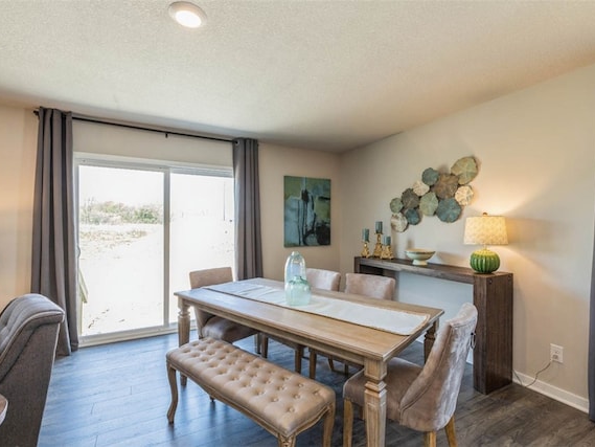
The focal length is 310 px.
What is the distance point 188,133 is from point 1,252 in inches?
84.3

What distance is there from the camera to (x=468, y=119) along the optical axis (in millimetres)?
2884

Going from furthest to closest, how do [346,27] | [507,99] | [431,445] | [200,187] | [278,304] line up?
[200,187], [507,99], [278,304], [346,27], [431,445]

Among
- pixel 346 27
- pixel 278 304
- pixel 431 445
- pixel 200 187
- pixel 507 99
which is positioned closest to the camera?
pixel 431 445

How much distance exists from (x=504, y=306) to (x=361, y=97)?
6.90 ft

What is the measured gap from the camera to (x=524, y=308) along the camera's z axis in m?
2.45

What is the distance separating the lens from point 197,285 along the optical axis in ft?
9.41

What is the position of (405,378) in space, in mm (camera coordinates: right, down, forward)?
(592, 847, 1659)

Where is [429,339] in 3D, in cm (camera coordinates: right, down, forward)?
(85, 75, 195)

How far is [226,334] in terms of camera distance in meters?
2.51

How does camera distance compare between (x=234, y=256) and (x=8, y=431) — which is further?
(x=234, y=256)

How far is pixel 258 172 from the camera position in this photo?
412 centimetres

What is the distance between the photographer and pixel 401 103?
2782 mm

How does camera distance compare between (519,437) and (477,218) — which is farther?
(477,218)

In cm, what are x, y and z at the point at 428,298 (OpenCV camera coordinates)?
(144, 83, 332)

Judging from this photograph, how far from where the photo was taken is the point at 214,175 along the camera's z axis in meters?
4.03

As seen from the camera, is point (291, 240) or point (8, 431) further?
point (291, 240)

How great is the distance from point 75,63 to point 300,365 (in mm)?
2779

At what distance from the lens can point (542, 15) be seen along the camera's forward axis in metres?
1.59

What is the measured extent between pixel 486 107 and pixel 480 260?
1407mm

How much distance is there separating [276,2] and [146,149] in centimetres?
259

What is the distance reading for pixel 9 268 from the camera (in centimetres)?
300

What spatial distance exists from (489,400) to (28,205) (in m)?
4.38
